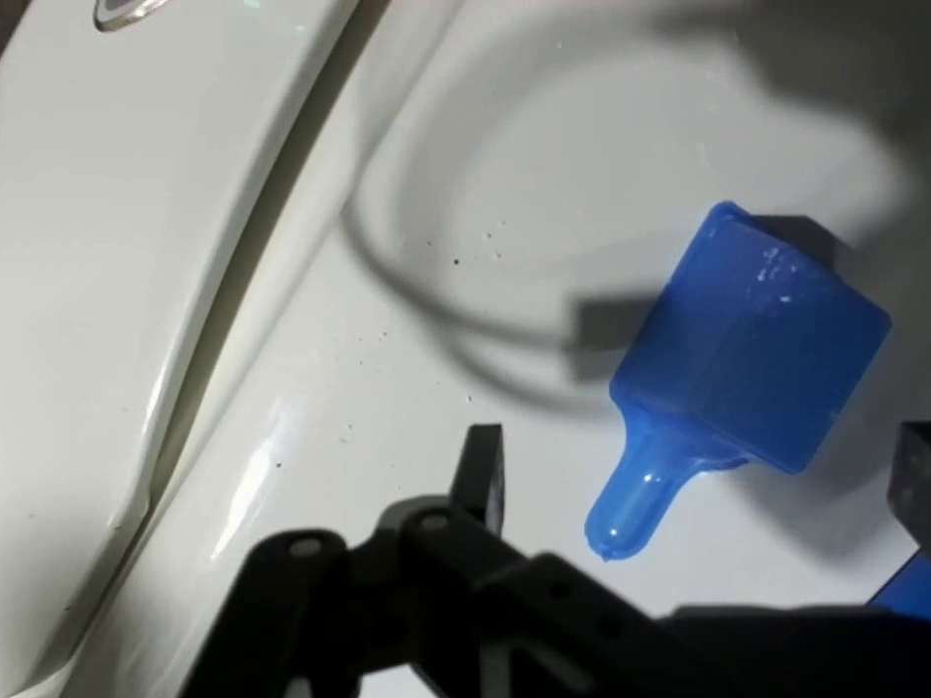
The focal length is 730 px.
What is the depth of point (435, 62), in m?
0.214
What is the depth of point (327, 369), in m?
0.222
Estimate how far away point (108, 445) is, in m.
0.230
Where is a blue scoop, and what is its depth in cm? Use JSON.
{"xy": [761, 335], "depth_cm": 20.4}
